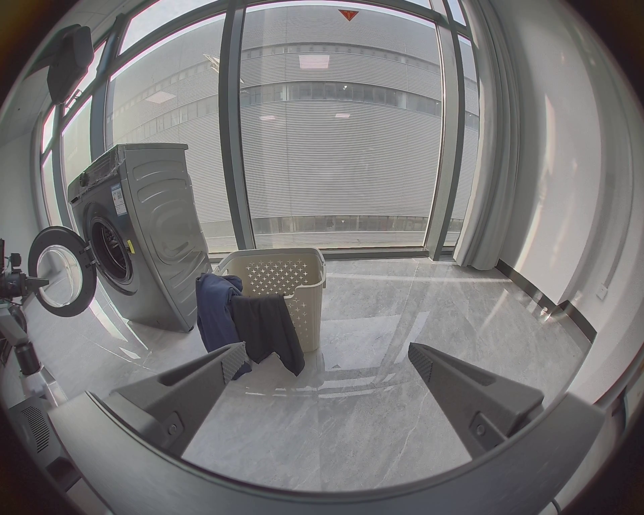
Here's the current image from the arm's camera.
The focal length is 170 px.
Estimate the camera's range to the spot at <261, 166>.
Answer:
About 1056 millimetres.
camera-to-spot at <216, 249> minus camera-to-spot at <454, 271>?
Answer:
About 173 millimetres.
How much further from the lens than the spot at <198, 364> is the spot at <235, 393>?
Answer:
About 416 millimetres.
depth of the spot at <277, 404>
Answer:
About 461 millimetres.
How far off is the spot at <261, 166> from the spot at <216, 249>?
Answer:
About 771 millimetres.
